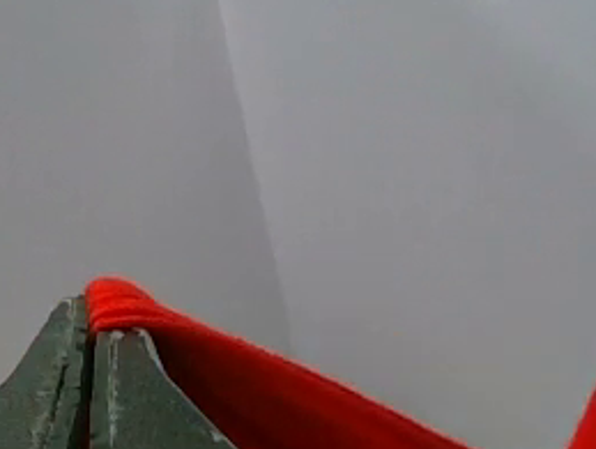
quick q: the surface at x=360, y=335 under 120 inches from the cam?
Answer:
yep
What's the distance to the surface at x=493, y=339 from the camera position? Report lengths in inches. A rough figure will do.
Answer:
Estimated at 43 inches.
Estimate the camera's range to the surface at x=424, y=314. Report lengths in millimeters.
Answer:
1137 millimeters.
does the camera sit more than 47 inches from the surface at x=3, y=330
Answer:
nope
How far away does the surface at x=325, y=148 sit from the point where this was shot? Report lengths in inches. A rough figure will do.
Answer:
About 45 inches.
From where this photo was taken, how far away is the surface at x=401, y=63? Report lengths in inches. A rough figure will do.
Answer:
Estimated at 40 inches.
